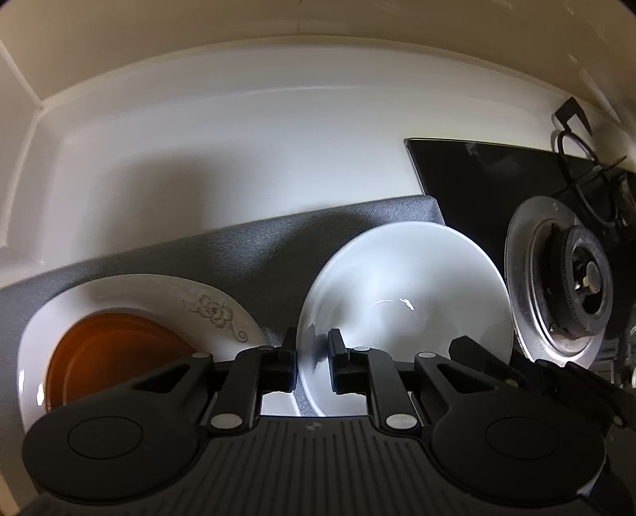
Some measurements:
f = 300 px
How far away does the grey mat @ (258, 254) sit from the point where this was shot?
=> 19.8 centimeters
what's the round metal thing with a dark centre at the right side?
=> It's a gas stove burner.
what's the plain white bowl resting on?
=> the grey mat
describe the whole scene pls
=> A black two-fingered gripper is over a kitchen counter. A grey mat holds a white bowl and a white flower-patterned plate with an orange-brown round dish on it. A black gas cooktop with a metal burner is on the right, and the counter and wall behind are pale.
